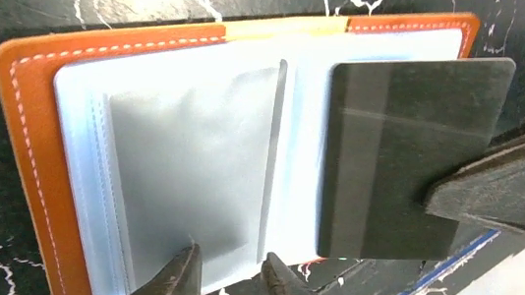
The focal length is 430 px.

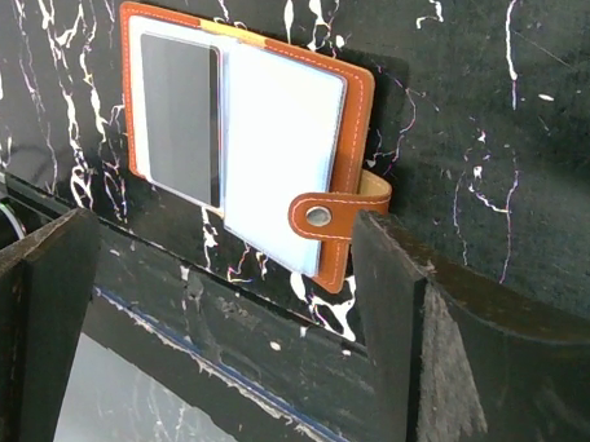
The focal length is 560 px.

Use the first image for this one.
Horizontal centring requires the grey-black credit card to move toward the left.
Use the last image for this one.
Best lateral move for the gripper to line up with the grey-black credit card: left.
